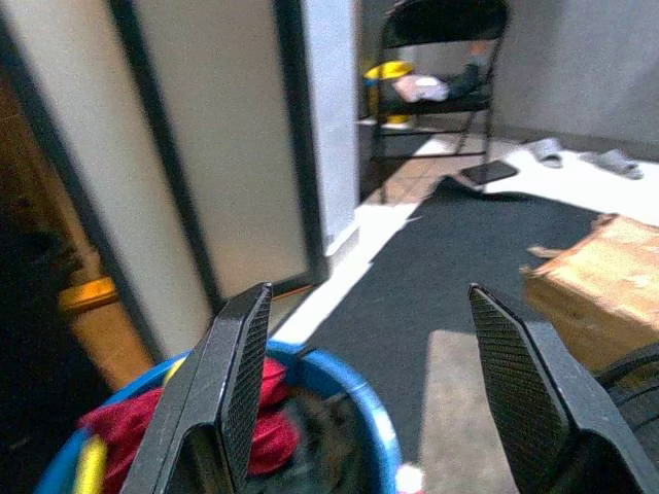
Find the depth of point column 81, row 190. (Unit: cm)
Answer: Estimated at 73.9 cm.
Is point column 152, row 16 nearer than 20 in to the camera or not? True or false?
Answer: False
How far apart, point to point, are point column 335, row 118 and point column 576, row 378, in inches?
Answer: Straight line: 42.5 in.
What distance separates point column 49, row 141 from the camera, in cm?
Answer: Estimated at 67.3 cm.
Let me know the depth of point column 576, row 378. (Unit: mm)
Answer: Looks like 72 mm.
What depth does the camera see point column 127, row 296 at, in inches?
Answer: Somewhere near 33.1 in.
